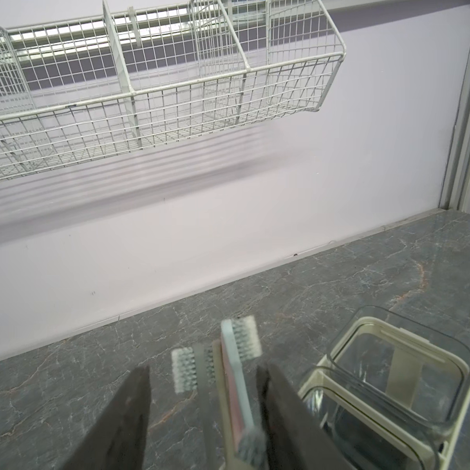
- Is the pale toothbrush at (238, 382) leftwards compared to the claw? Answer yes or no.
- no
